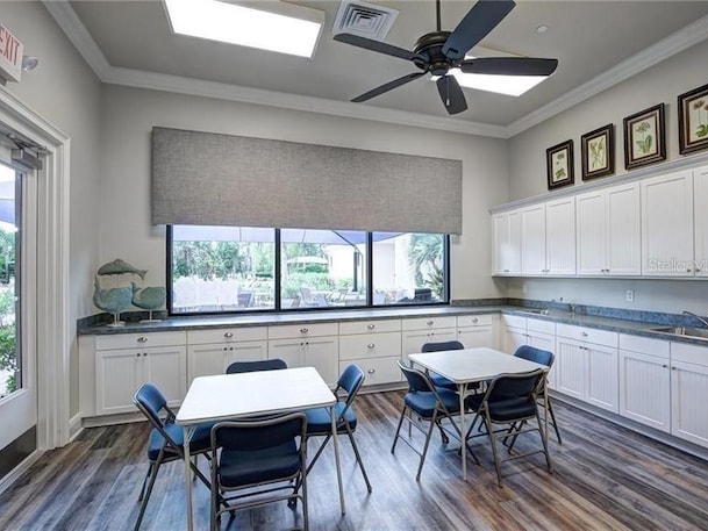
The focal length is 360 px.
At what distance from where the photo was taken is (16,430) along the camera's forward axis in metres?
2.54

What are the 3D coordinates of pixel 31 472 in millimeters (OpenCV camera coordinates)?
(-2266, 1457, 2549)

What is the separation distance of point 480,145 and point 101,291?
4.96 meters

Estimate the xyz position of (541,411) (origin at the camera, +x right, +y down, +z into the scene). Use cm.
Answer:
(186, 146, 363)

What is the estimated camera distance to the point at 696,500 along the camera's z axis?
223 centimetres

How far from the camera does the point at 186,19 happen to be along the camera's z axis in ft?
9.19

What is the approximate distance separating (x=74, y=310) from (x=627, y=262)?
5.00 m

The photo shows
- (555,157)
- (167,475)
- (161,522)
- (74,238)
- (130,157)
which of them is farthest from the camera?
(555,157)

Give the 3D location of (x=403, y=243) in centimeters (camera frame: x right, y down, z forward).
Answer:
(68, -30, 500)

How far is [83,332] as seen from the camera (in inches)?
125

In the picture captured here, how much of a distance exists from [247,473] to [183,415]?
443mm

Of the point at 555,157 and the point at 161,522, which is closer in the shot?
the point at 161,522

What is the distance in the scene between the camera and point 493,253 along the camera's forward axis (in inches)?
205

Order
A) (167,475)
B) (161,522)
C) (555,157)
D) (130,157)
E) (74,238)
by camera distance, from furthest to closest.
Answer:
(555,157)
(130,157)
(74,238)
(167,475)
(161,522)

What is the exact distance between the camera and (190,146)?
386 cm

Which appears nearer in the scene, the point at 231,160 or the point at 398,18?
the point at 398,18

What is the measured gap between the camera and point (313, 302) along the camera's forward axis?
179 inches

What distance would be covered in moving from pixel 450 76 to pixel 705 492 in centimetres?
315

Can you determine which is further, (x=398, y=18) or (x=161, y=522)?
(x=398, y=18)

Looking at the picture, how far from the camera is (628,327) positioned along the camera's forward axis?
3.21 metres

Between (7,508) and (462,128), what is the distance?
5.69 m

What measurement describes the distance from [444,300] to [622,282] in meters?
2.07

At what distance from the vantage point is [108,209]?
3.70 metres
